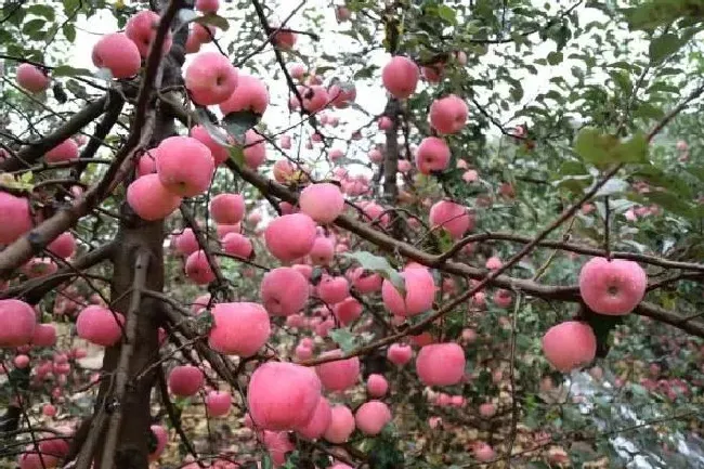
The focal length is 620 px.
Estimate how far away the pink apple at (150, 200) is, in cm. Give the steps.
Opposite edges: (134, 180), (168, 216)
Physical span ≈ 7.9 cm
Span in pixels = √((168 − 134)² + (216 − 180)²) = 50 px
Distance = focal length × physical span ÷ span in pixels = 620 × 7.9 ÷ 50 = 98.0 cm
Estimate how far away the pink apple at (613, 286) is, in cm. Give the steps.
Opposite edges: (578, 286), (647, 286)
Physical span ≈ 10.5 cm
Span in pixels = 647 − 578 = 69 px
Distance = focal length × physical span ÷ span in pixels = 620 × 10.5 ÷ 69 = 94.3 cm
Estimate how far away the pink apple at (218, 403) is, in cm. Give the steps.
Opposite edges: (205, 402), (232, 402)
Physical span ≈ 8.1 cm
Span in pixels = 232 − 205 = 27 px
Distance = focal length × physical span ÷ span in pixels = 620 × 8.1 ÷ 27 = 186.0 cm
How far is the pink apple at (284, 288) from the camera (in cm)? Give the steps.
Opposite edges: (284, 267), (284, 316)
Physical span ≈ 9.3 cm
Span in pixels = 316 − 267 = 49 px
Distance = focal length × physical span ÷ span in pixels = 620 × 9.3 ÷ 49 = 117.7 cm
